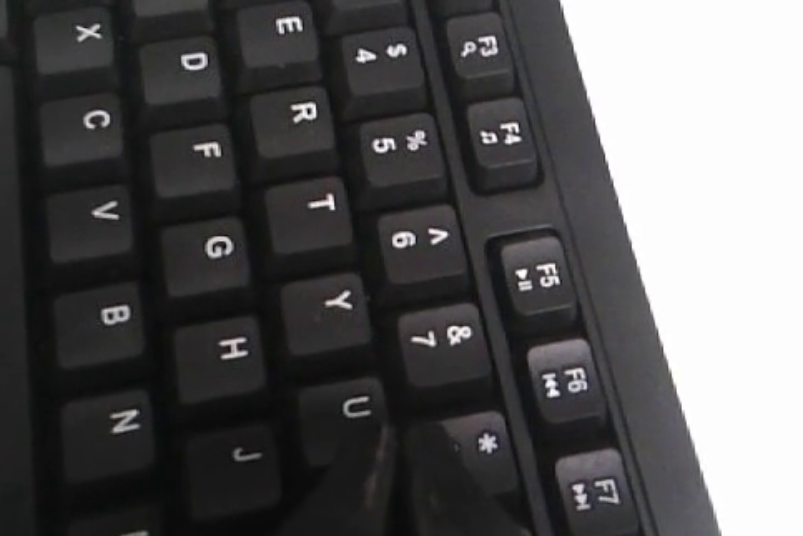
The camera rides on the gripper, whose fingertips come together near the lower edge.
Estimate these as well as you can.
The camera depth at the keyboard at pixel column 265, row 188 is 0.15 metres.
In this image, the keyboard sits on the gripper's left.
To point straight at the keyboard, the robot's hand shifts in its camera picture up.
